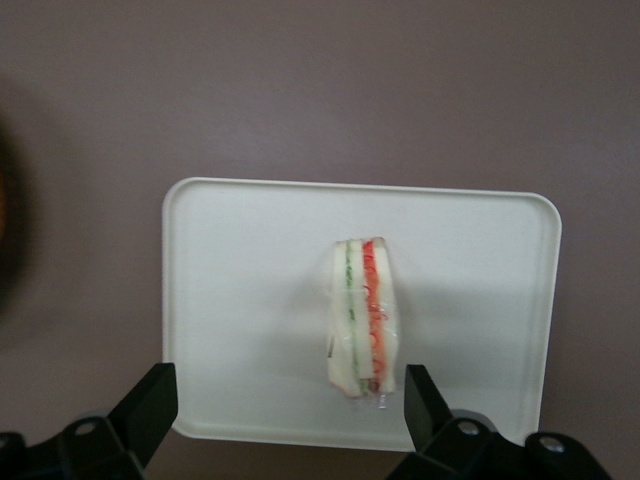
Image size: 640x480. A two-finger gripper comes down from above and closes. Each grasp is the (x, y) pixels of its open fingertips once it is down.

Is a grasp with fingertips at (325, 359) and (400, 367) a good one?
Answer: Yes

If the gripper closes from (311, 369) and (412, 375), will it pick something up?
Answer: Yes

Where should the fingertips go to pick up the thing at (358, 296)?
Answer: [[325, 345], [407, 349]]

